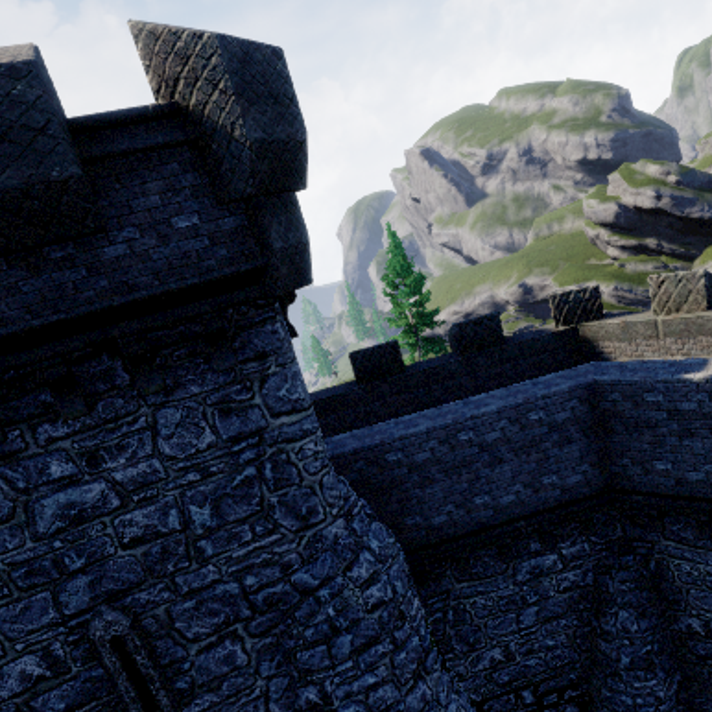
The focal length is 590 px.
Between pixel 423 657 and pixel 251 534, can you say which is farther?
pixel 423 657

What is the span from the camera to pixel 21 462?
27.6 feet

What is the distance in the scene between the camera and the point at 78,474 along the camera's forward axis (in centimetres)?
863

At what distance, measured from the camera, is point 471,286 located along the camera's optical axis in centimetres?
7853

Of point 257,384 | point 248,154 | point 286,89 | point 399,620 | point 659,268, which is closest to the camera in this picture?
point 248,154

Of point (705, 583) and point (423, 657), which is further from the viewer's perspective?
point (705, 583)

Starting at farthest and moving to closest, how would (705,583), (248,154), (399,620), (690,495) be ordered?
(705,583) > (690,495) > (399,620) > (248,154)

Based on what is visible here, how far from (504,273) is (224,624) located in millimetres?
71265

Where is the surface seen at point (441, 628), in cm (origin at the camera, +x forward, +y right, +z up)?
(1330, 203, -641)

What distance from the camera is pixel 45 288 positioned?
780cm

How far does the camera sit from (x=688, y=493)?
10912mm

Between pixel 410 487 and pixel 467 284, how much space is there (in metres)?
69.9

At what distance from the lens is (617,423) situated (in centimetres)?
1155

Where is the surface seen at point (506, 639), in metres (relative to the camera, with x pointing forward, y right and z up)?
(13.43, 3.63, -6.84)

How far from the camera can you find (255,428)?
921cm

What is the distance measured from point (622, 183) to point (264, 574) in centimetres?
6512

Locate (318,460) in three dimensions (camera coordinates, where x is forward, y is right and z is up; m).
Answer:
(9.62, -0.57, -1.71)

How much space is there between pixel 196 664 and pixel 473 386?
9.55 meters

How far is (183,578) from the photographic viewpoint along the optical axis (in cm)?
921

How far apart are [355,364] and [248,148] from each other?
8.74 m

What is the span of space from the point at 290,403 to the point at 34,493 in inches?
141

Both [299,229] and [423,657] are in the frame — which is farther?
[423,657]

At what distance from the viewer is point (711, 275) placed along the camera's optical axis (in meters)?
13.7
